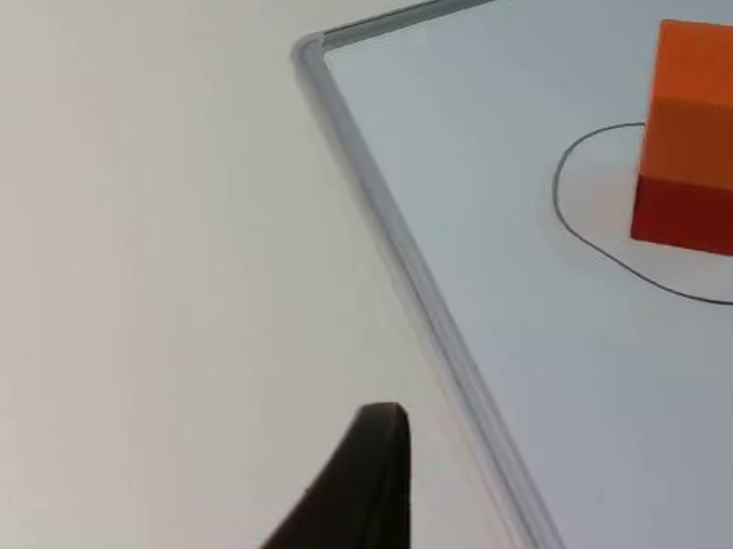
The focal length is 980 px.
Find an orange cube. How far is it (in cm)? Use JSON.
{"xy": [711, 102], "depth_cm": 39.6}
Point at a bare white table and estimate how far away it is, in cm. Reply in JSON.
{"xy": [134, 190], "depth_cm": 52.3}
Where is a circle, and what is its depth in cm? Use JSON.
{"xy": [580, 238], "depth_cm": 47.6}
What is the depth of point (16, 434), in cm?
43.1
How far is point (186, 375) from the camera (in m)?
0.446
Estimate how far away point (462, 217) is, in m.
0.492
